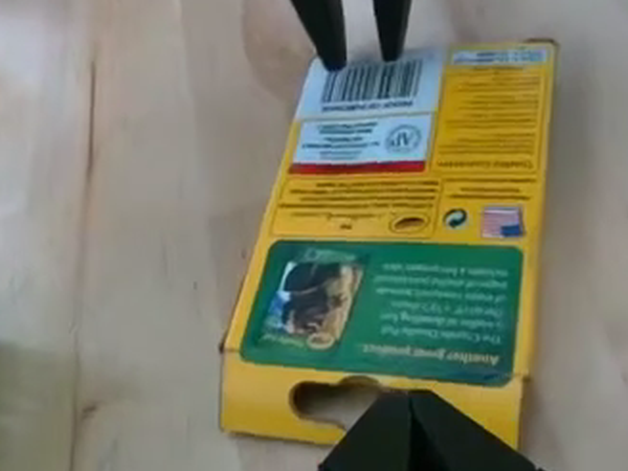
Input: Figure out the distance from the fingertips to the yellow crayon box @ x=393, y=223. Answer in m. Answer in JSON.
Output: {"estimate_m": 0.063}
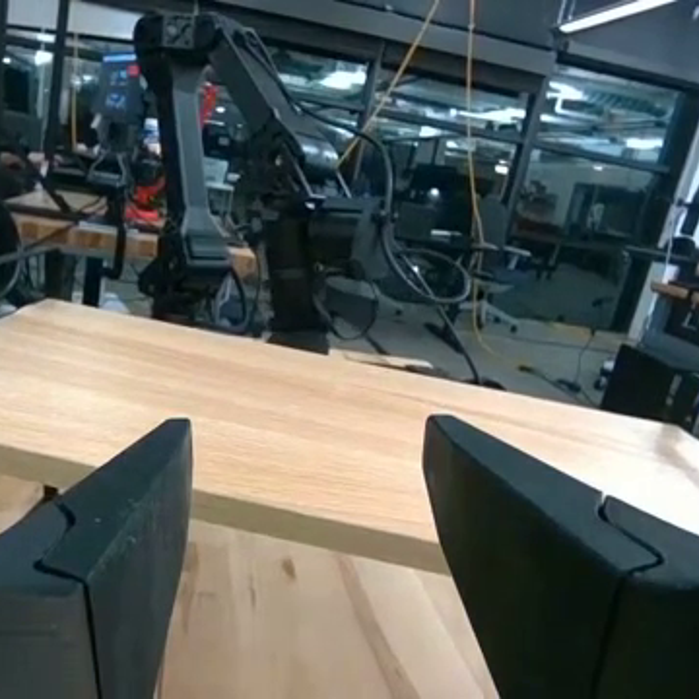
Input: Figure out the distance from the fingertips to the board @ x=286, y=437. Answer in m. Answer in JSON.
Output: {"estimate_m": 0.164}
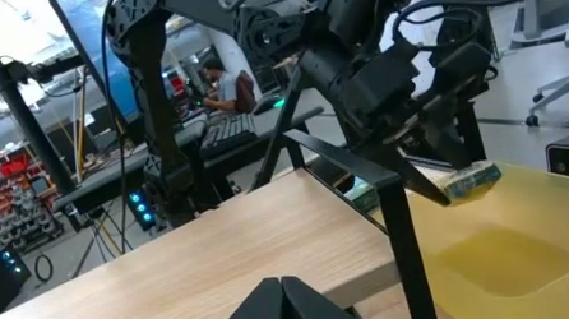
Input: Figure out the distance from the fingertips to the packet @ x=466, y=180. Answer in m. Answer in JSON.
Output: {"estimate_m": 0.338}
